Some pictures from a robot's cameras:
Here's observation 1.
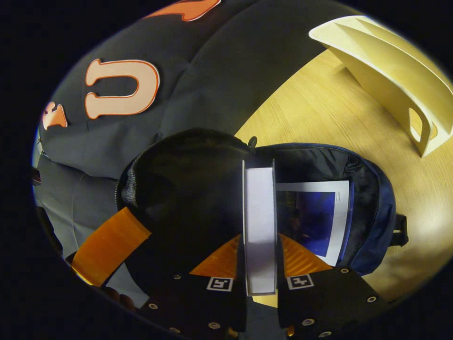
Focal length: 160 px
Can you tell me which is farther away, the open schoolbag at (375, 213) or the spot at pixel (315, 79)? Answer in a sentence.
That would be the spot at pixel (315, 79).

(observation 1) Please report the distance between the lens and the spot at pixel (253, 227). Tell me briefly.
Looks like 12.6 centimeters.

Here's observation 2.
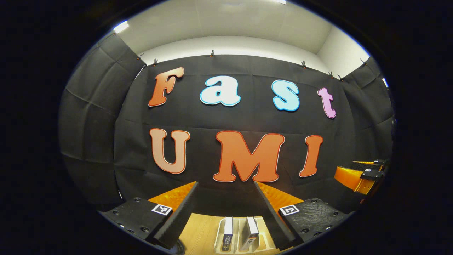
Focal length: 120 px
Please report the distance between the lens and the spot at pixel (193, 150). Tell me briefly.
About 57.1 centimeters.

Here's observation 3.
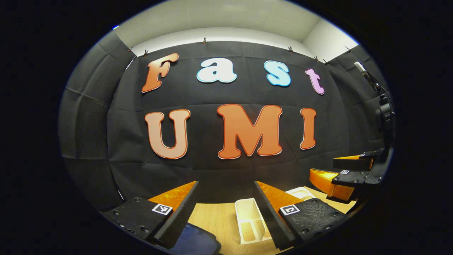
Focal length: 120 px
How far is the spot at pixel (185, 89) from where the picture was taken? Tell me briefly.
Somewhere near 56.4 centimeters.

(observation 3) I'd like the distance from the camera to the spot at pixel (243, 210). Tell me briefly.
38.6 centimeters, roughly.

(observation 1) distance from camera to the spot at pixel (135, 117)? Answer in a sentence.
I'd estimate 44.0 centimeters.

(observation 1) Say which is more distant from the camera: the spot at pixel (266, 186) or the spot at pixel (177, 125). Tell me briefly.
Looks like the spot at pixel (177, 125).

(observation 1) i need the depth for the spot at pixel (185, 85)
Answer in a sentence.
Its depth is about 36.8 centimeters.

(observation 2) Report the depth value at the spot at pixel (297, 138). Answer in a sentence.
The camera is 52.2 centimeters from the spot at pixel (297, 138).

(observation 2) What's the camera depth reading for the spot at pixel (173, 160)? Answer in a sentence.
It's about 58.9 centimeters away.

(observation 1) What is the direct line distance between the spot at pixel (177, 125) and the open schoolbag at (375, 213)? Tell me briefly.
Somewhere around 61.8 centimeters.

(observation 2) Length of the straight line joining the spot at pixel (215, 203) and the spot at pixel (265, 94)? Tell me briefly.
Close to 78.2 centimeters.

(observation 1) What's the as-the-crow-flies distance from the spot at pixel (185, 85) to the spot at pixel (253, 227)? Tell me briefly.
Close to 44.4 centimeters.

